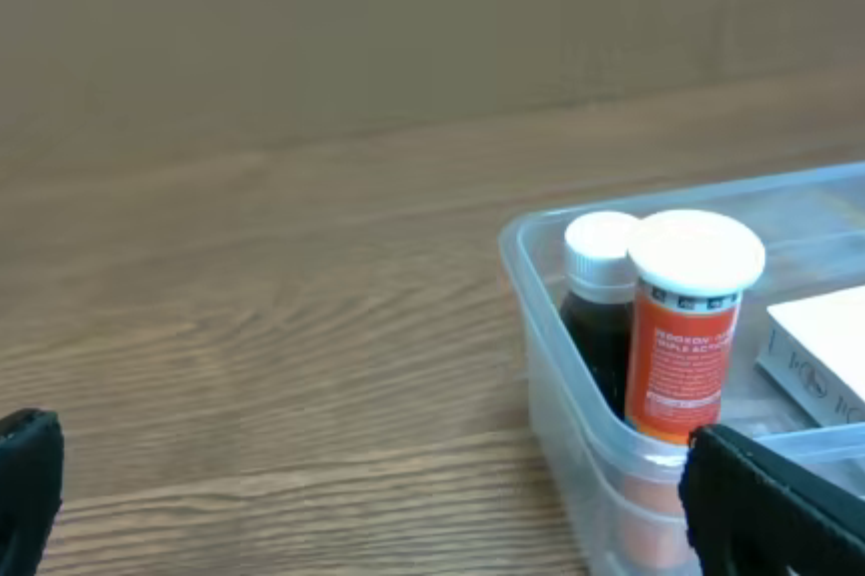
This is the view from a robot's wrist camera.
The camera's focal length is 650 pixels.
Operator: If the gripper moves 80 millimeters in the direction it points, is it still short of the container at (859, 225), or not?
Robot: Yes
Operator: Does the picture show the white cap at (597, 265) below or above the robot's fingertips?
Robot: The white cap at (597, 265) appears above the robot's fingertips in the picture.
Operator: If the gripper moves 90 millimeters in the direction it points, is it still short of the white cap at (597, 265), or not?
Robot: Yes
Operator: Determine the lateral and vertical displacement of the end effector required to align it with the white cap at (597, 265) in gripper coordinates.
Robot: The gripper should go 76 millimeters right and 38 millimeters down.
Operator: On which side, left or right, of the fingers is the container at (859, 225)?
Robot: My answer: right.
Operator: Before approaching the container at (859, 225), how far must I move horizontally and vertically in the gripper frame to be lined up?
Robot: To center the container at (859, 225) on the tool axis, the gripper moves 215 millimeters right and 55 millimeters down.
